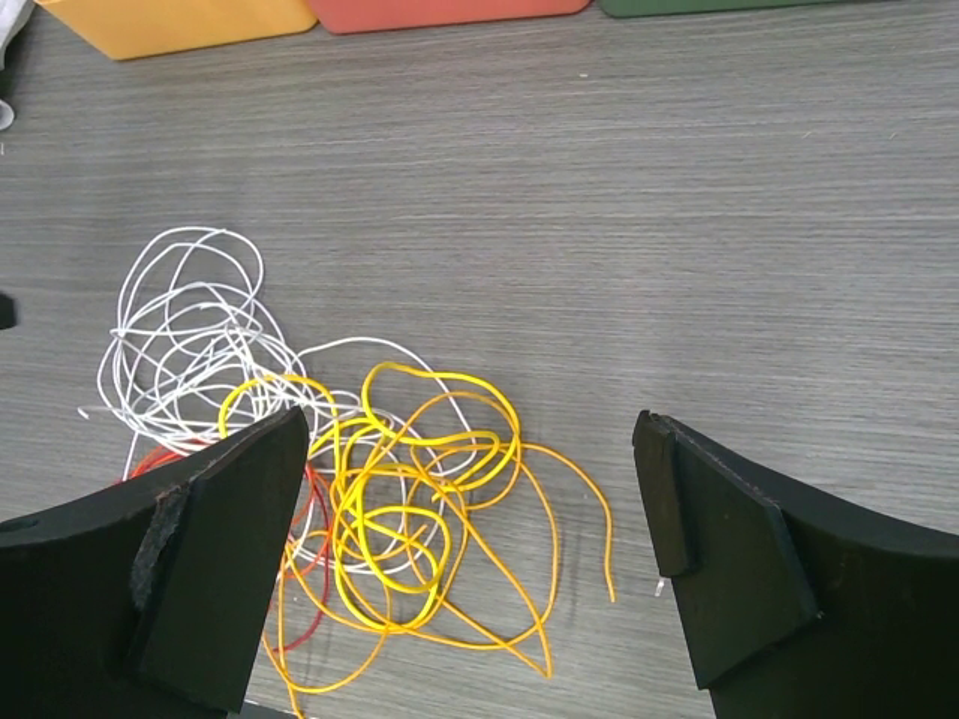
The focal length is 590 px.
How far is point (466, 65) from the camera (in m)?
0.36
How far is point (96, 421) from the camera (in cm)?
37.4
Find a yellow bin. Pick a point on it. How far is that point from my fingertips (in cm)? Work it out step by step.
Where the fingertips would meet: at (470, 429), depth: about 14.9 cm
Yellow bin: at (125, 29), depth: about 39.6 cm
Forward = object depth - fingertip depth = 39.6 - 14.9 = 24.7 cm
Right of the fingertips: about -24.1 cm
Down from the fingertips: about -24.3 cm
Distance = sqrt(forward^2 + right^2 + down^2) = sqrt(24.7^2 + (-24.1)^2 + (-24.3)^2) = 42.2 cm
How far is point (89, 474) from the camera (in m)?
0.37
